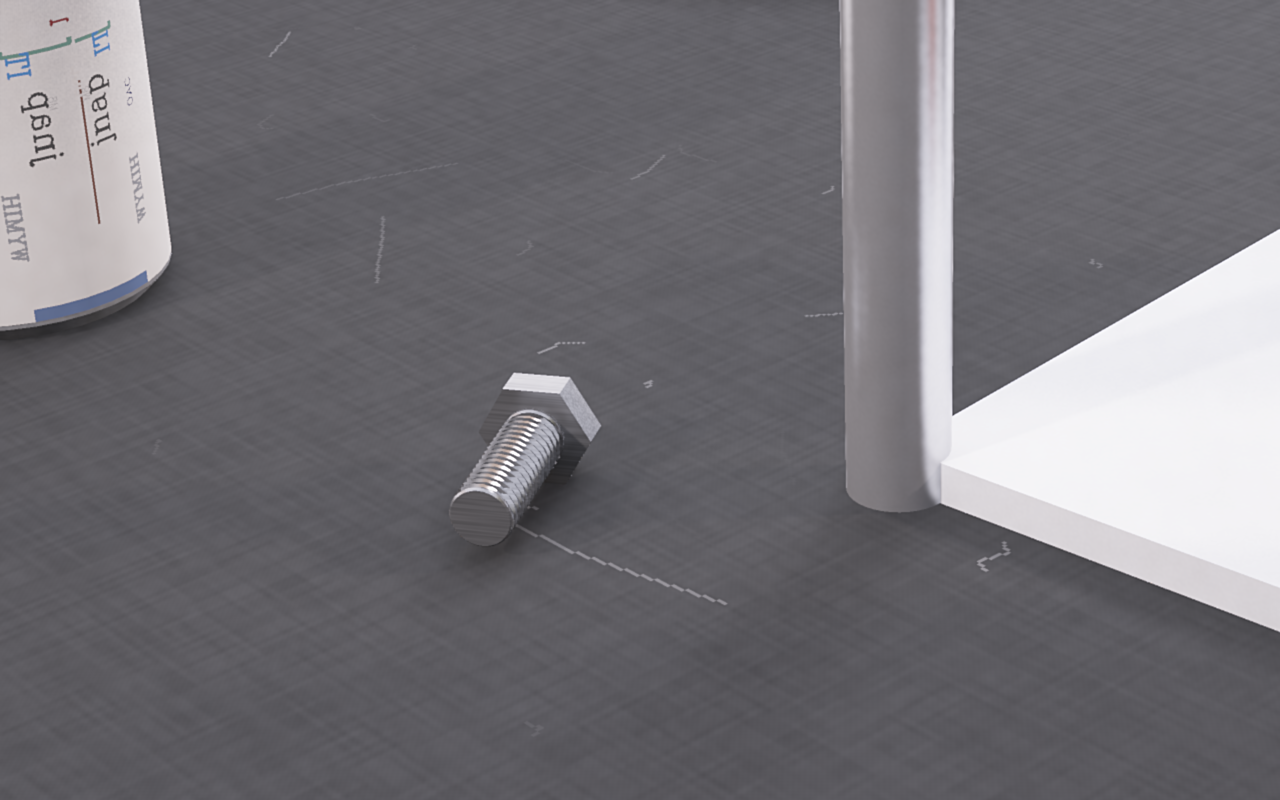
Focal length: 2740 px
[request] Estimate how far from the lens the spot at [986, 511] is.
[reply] 0.484 m
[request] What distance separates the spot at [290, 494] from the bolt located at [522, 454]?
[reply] 0.049 m
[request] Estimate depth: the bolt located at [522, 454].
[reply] 0.485 m
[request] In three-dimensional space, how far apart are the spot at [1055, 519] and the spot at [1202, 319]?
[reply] 0.083 m
